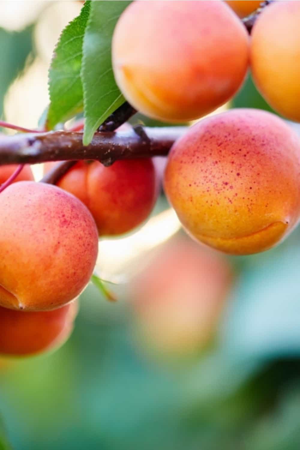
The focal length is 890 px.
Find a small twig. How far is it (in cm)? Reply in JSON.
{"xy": [118, 118], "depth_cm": 29.4}
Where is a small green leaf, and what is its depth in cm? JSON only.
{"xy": [103, 288], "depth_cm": 34.2}
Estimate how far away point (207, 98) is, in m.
0.26
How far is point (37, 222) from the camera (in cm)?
28.0
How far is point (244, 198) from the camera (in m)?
0.29
